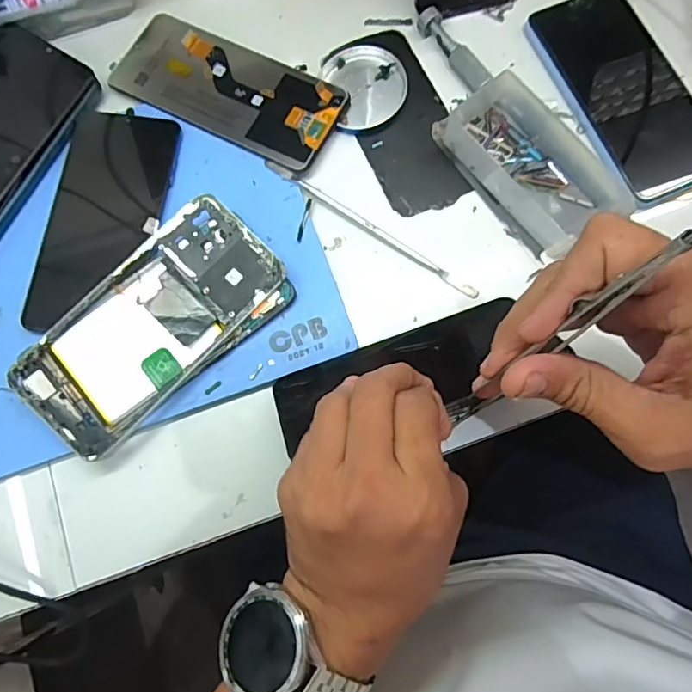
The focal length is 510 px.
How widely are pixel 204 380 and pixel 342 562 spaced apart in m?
0.149

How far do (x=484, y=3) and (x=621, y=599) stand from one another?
47.9cm

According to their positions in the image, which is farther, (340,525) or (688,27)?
(688,27)

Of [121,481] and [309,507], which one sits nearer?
[309,507]

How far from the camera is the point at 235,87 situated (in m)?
0.365

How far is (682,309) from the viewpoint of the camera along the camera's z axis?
17.7cm

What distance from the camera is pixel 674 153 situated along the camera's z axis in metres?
0.521

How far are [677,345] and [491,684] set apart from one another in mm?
210

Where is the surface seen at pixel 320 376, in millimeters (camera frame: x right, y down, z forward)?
(-18, 22, 363)

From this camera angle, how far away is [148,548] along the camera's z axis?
299 millimetres

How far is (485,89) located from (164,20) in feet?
0.811

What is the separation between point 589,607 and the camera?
31.3 cm

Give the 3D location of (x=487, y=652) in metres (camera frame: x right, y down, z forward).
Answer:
(0.083, 0.179, 0.296)

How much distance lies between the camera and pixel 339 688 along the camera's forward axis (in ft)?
0.740

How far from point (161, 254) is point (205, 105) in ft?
0.415

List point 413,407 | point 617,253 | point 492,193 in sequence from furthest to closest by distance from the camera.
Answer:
point 492,193
point 413,407
point 617,253

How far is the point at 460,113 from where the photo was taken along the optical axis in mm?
356

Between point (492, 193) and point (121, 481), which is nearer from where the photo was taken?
point (121, 481)

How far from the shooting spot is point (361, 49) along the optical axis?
368 millimetres

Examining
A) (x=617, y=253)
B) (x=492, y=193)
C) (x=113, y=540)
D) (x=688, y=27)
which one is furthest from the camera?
(x=688, y=27)

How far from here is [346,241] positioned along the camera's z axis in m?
0.347

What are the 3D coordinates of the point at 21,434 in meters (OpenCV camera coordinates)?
(-0.199, 0.054, 0.314)

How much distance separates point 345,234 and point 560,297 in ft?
0.601
